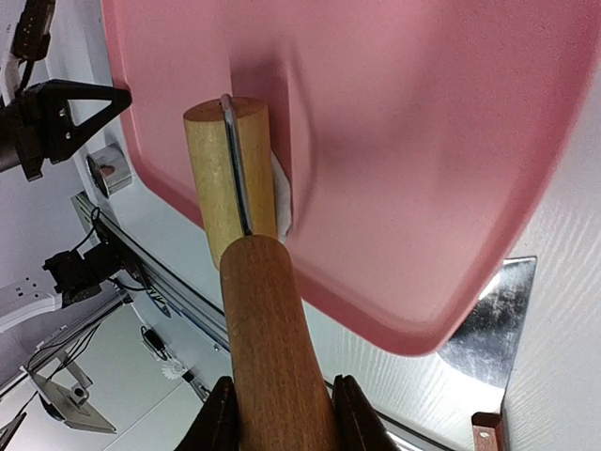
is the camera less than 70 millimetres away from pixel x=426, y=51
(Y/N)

N.

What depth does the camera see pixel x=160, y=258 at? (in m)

0.441 metres.

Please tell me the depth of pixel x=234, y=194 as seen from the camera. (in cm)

14.2 centimetres.

